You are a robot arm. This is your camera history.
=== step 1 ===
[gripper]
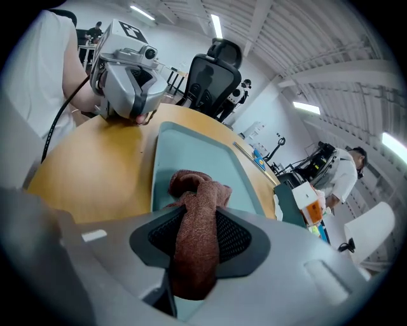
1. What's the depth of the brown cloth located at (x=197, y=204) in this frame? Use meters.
0.10 m
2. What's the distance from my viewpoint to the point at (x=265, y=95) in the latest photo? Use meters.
2.83 m
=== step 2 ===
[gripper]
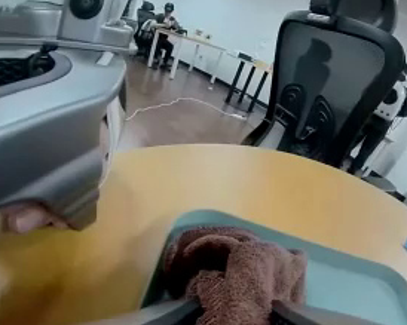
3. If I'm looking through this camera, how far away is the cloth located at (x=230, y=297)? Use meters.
0.09 m
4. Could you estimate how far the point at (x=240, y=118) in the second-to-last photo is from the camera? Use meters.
3.52 m
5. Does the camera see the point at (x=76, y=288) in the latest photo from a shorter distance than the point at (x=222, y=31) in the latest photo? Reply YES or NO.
YES
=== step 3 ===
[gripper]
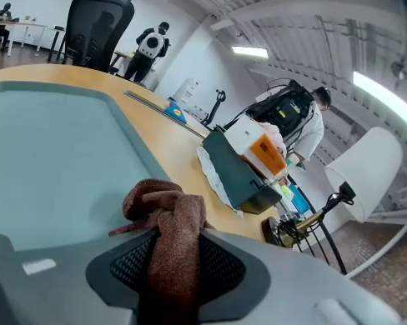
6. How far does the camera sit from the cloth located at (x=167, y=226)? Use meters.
0.09 m
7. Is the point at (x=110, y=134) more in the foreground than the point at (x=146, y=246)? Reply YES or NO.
NO
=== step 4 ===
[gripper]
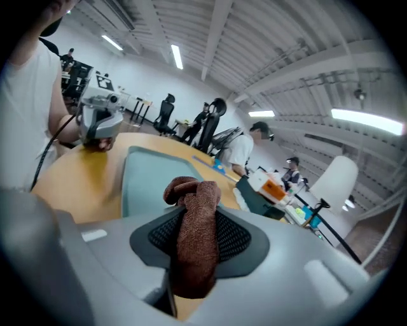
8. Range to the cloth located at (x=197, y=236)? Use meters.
0.07 m
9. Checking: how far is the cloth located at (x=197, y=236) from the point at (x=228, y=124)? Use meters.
4.45 m
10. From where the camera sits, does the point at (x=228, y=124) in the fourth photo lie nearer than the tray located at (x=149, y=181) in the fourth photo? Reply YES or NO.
NO
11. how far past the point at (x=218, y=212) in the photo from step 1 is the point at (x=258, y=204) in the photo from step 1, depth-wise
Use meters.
0.12 m
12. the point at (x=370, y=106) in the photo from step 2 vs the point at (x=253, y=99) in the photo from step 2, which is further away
The point at (x=253, y=99) in the photo from step 2
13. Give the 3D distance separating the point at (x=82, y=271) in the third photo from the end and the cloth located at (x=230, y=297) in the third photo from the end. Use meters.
0.09 m
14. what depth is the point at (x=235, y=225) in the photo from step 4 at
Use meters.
0.06 m
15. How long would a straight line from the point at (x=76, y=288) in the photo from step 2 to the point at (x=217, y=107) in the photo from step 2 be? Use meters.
3.35 m
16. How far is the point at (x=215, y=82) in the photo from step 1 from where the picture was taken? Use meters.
0.59 m
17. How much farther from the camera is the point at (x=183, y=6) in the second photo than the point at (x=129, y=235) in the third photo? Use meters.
4.47 m
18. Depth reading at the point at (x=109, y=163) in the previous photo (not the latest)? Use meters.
0.12 m
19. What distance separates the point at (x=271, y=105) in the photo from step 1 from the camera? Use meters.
2.96 m
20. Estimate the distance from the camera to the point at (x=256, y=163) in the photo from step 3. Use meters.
0.28 m
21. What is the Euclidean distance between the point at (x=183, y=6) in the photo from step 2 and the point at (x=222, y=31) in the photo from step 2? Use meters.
1.24 m
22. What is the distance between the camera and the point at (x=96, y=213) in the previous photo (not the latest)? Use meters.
0.08 m
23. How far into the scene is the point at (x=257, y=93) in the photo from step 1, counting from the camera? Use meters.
2.93 m
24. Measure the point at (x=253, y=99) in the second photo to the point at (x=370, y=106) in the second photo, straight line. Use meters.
3.53 m
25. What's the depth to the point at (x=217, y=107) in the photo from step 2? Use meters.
3.33 m
